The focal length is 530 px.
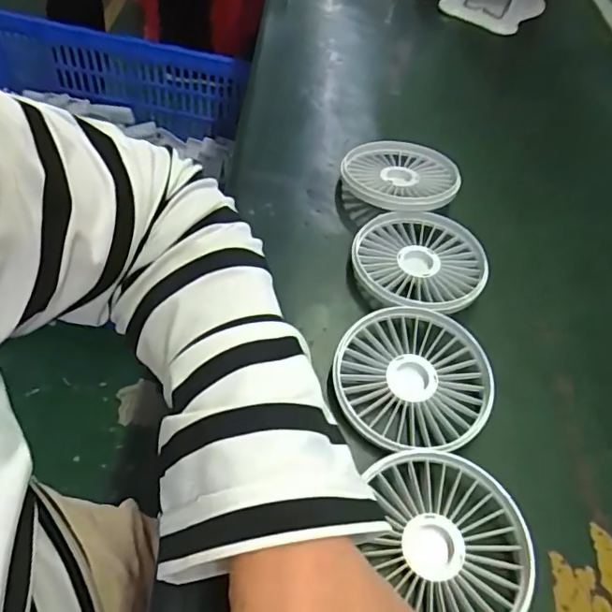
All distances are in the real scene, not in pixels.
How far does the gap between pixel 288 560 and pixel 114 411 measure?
922 millimetres

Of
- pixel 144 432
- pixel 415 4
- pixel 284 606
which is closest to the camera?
pixel 284 606

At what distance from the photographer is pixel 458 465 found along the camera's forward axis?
0.271m

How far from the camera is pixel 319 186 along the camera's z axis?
1.366 feet

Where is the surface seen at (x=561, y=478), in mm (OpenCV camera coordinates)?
(137, 93, 286)

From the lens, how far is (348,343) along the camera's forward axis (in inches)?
12.53

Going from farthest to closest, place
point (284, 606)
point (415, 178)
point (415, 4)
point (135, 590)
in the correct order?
point (415, 4) → point (415, 178) → point (135, 590) → point (284, 606)

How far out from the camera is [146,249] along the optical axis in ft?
0.834

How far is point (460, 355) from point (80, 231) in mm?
217

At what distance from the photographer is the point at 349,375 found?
305mm

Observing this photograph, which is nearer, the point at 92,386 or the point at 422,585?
the point at 422,585

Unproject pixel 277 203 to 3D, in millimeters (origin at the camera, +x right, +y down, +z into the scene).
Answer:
(-21, -75, 391)

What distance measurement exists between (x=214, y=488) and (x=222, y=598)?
0.073 meters

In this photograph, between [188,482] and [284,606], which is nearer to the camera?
[284,606]

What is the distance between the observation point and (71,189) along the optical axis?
0.215 m

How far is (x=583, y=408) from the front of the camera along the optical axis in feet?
1.035

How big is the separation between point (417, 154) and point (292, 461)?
12.32 inches

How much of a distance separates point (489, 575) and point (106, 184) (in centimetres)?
24.7

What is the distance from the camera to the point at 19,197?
0.195 meters

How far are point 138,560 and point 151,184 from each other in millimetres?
269

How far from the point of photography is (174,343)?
0.762ft

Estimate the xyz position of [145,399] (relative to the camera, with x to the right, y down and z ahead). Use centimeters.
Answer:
(-32.5, 18.8, 108.0)

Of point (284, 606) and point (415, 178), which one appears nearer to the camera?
point (284, 606)
